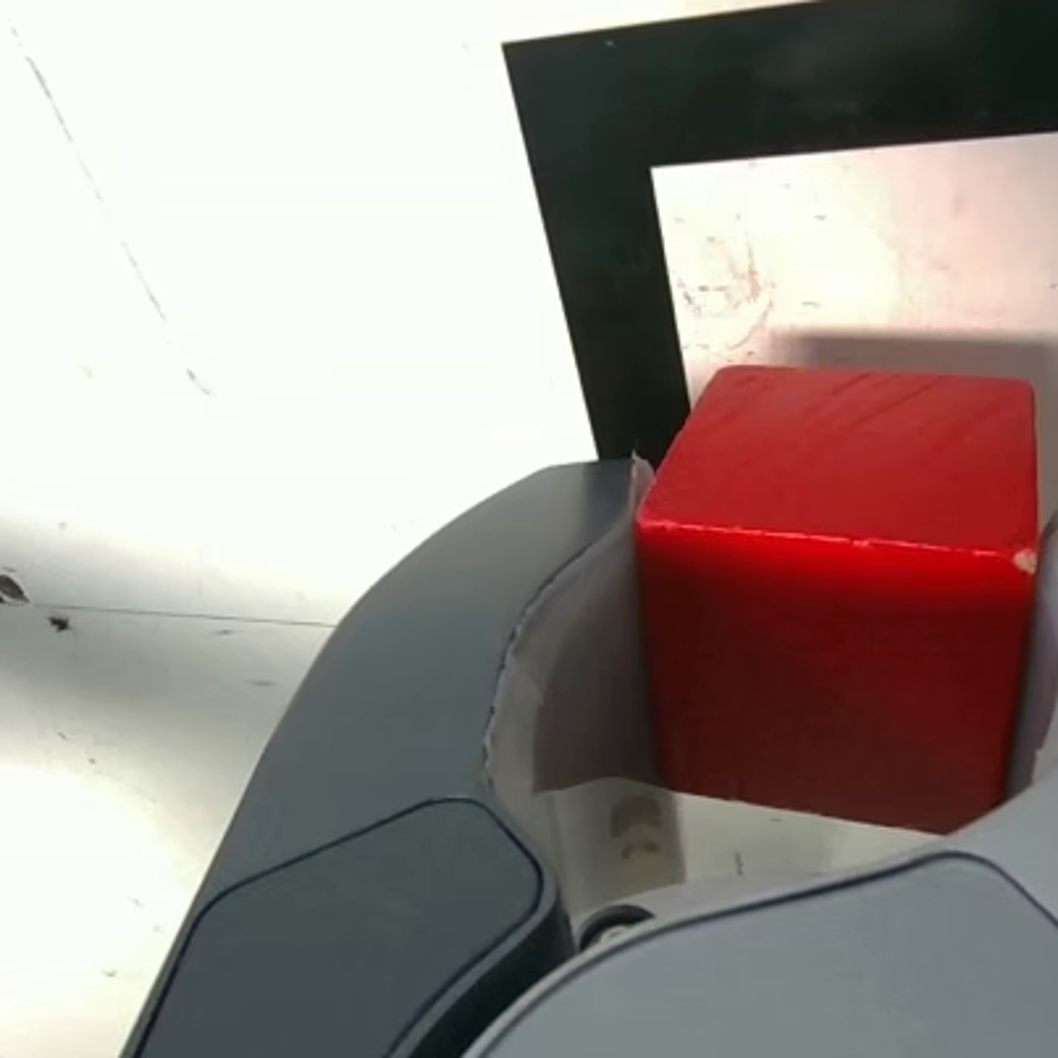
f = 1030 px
is the red cube thinner than 6.1 centimeters across Answer: Yes.
